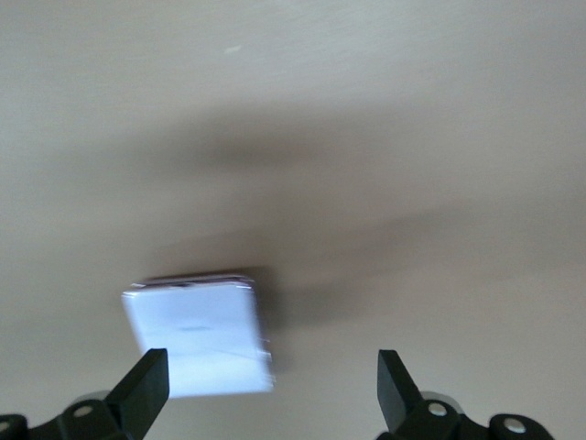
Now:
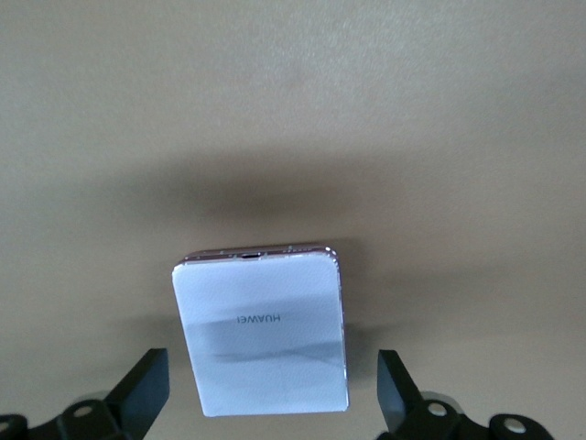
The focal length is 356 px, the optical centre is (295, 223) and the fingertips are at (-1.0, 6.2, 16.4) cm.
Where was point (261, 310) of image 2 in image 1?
[193, 323]
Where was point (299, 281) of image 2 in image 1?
[219, 303]
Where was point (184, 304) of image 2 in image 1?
[137, 319]
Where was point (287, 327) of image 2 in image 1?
[213, 334]
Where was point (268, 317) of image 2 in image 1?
[199, 328]
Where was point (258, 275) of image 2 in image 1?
[190, 299]
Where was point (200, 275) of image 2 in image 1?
[147, 299]
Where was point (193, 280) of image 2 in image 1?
[142, 303]
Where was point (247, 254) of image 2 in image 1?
[182, 283]
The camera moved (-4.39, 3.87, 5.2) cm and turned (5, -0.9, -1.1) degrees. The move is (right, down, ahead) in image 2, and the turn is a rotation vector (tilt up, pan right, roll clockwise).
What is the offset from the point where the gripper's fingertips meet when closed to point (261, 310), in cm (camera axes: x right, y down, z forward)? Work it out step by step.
Same point in image 1: (193, 323)
Lens distortion: small
Corrected for the turn = (193, 323) rotated by (-5, 0.9, 1.1) degrees = (194, 355)
Disparity in x = 194 - 261 = -67 px
Pixels from centre = 194 - 295 = -101 px
Depth = (focal length * move right - pixels from centre * move ahead) / disparity = (356 * (-4.39) - (-101) * 5.2) / (-67) = (-1562.84 - (-525.2)) / (-67) = -1037.64 / (-67) = 15.5 cm
Right of the camera = (x - centre x) * depth / focal length = (261 - 295) * 15.5 / 356 = -1.5 cm
Down from the camera = (y - centre y) * depth / focal length = (310 - 223) * 15.5 / 356 = 3.8 cm
From the fingertips = (right, down, depth) - fingertips = (-1.5, 3.8, 15.5) - (-1.0, 6.2, 16.4) = (-0.5, -2.4, -0.9) cm
Is that point where the fingertips would close? no
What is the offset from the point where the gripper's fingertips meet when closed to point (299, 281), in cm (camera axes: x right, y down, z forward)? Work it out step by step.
Same point in image 1: (219, 303)
Lens distortion: small
Corrected for the turn = (219, 303) rotated by (-5, 0.9, 1.1) degrees = (221, 335)
Disparity in x = 221 - 299 = -78 px
Pixels from centre = 221 - 295 = -74 px
Depth = (focal length * move right - pixels from centre * move ahead) / disparity = (356 * (-4.39) - (-74) * 5.2) / (-78) = (-1562.84 - (-384.8)) / (-78) = -1178.04 / (-78) = 15.1 cm
Right of the camera = (x - centre x) * depth / focal length = (299 - 295) * 15.1 / 356 = 0.2 cm
Down from the camera = (y - centre y) * depth / focal length = (281 - 223) * 15.1 / 356 = 2.5 cm
From the fingertips = (right, down, depth) - fingertips = (0.2, 2.5, 15.1) - (-1.0, 6.2, 16.4) = (1.2, -3.7, -1.3) cm
Is that point where the fingertips would close? no
